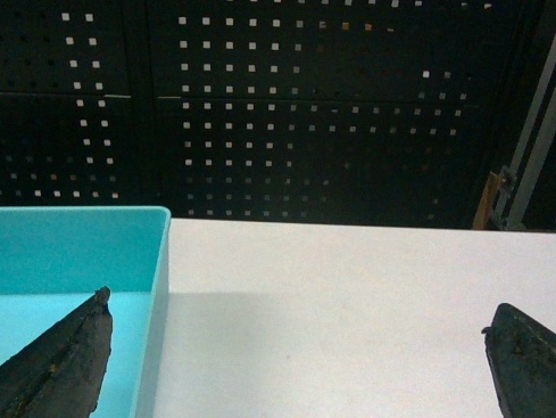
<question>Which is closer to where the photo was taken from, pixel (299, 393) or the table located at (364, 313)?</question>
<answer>pixel (299, 393)</answer>
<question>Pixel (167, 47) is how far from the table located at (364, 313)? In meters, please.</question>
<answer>roughly 0.523 meters</answer>
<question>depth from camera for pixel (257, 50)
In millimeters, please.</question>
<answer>roughly 737 millimeters</answer>
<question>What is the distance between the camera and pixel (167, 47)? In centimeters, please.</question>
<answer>roughly 72.3 centimeters</answer>
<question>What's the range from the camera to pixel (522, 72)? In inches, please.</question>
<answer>roughly 28.5 inches</answer>
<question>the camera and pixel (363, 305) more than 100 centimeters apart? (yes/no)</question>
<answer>no</answer>
